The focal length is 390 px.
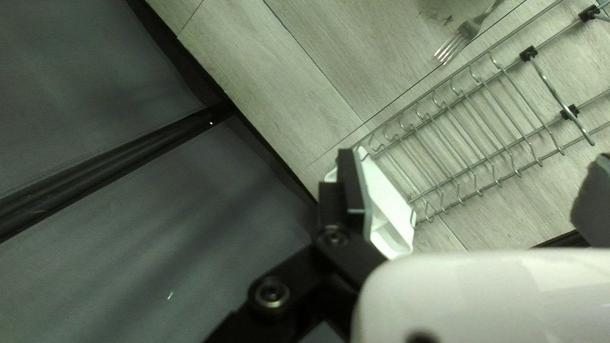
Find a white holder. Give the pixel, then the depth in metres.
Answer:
(390, 222), 0.528 metres

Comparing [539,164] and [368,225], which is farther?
[539,164]

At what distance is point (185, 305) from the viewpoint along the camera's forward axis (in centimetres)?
47.7

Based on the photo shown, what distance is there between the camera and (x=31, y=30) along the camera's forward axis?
53.6 cm

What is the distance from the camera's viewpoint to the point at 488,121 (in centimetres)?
52.2

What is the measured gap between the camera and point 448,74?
1.697ft

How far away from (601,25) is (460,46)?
0.151m

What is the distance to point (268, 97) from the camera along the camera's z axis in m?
0.633

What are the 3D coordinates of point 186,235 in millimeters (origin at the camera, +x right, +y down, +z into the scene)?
(-163, 88, 536)

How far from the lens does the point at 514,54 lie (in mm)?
479

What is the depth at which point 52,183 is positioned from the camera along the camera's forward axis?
460 millimetres

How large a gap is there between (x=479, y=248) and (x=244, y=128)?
0.451 m

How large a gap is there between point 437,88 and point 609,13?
7.84 inches

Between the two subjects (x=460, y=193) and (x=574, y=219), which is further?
(x=460, y=193)

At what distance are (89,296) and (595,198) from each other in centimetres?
45.6

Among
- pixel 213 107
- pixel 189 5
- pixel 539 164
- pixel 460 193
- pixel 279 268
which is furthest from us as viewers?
pixel 213 107

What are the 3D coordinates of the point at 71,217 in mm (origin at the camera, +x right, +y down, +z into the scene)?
(-270, 54, 455)

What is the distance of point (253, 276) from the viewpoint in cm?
56.2
